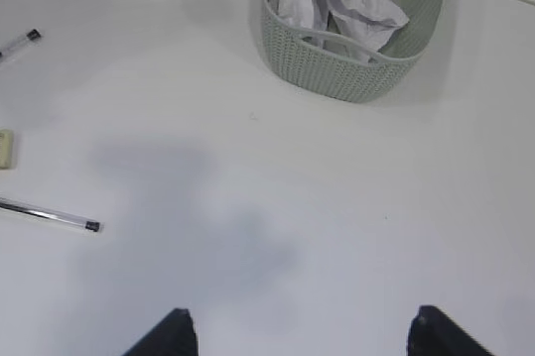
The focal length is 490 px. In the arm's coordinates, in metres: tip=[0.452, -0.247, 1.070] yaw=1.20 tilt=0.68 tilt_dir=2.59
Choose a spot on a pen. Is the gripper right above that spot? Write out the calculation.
Pen: at (41, 212)
Spot straight below the gripper: (243, 335)
Gap right in the image ≈ -0.163 m
Gap up in the image ≈ 0.099 m
Image right, in the arm's axes = (cos(yaw), sin(yaw)) = (cos(1.20), sin(1.20)) = (0.362, 0.932)
Image up, in the arm's axes = (-sin(yaw), cos(yaw)) = (-0.932, 0.362)
Move = gap right × image right + gap up × image up = -0.163 × (0.362, 0.932) + 0.099 × (-0.932, 0.362) = (-0.151, -0.116) m
Goal = tip + move = (0.452, -0.247) + (-0.151, -0.116) = (0.301, -0.363) m
Length of the move = √((-0.151)² + (-0.116)²) = 0.190 m
Lined up (within 0.02 m)? 0.190 ≥ 0.02, so no
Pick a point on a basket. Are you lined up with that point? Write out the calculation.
Basket: at (353, 74)
Spot straight below the gripper: (243, 335)
Gap right in the image ≈ 0.089 m
Gap up in the image ≈ 0.220 m
Image right, in the arm's axes = (cos(yaw), sin(yaw)) = (cos(1.20), sin(1.20)) = (0.362, 0.932)
Image up, in the arm's axes = (-sin(yaw), cos(yaw)) = (-0.932, 0.362)
Move = gap right × image right + gap up × image up = 0.089 × (0.362, 0.932) + 0.220 × (-0.932, 0.362) = (-0.173, 0.163) m
Goal = tip + move = (0.452, -0.247) + (-0.173, 0.163) = (0.279, -0.084) m
Length of the move = √((-0.173)² + 0.163²) = 0.238 m
Lined up (within 0.02 m)? 0.238 ≥ 0.02, so no
